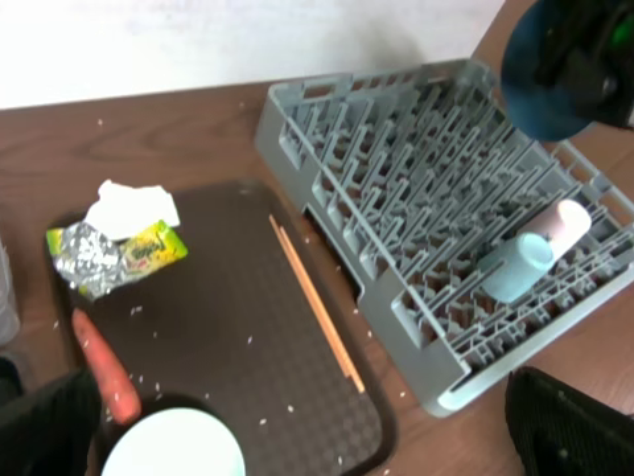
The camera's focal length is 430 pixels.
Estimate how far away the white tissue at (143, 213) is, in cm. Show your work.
Physical span ~ 10.4 cm
Edges: (90, 207), (178, 217)
Span in pixels = sqrt((178 - 90)**2 + (217 - 207)**2) = 89 px
Distance from the camera = focal length * physical span / span in pixels = 430 * 10.4 / 89 = 50.2 cm
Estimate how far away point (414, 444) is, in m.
0.482
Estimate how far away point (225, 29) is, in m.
0.662
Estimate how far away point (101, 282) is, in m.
0.476
